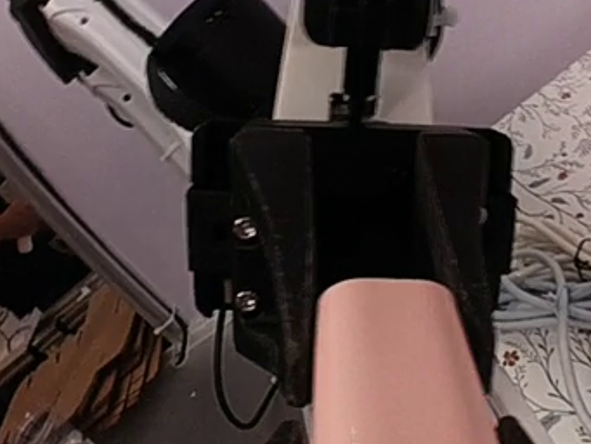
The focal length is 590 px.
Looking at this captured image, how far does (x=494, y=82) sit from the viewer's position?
697 millimetres

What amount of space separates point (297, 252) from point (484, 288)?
0.038 metres

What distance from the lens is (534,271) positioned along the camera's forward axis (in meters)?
0.424

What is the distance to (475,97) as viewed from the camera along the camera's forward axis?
0.703m

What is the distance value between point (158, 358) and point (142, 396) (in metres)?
0.056

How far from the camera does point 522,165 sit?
57.3 centimetres

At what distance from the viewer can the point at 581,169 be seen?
0.503 meters

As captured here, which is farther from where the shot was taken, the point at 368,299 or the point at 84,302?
the point at 84,302

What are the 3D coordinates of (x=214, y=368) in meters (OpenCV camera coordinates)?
(-0.097, 0.170, 0.673)

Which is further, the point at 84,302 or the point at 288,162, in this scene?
the point at 84,302

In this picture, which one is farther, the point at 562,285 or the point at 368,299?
the point at 562,285

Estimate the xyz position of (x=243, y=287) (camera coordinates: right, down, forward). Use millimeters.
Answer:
(-15, 18, 166)

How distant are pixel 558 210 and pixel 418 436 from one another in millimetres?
472

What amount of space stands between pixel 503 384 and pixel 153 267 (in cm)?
48.5

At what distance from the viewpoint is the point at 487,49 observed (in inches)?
26.72

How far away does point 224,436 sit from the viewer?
572mm

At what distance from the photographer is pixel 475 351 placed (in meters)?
0.104

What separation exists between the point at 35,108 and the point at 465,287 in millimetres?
655

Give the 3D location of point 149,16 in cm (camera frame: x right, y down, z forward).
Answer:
(-9.5, -12.6, 35.1)

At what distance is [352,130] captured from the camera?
0.165 meters

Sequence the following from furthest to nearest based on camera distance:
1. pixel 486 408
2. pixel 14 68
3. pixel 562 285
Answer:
1. pixel 14 68
2. pixel 562 285
3. pixel 486 408

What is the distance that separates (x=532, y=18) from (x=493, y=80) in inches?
3.80

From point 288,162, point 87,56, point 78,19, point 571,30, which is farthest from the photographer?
point 571,30
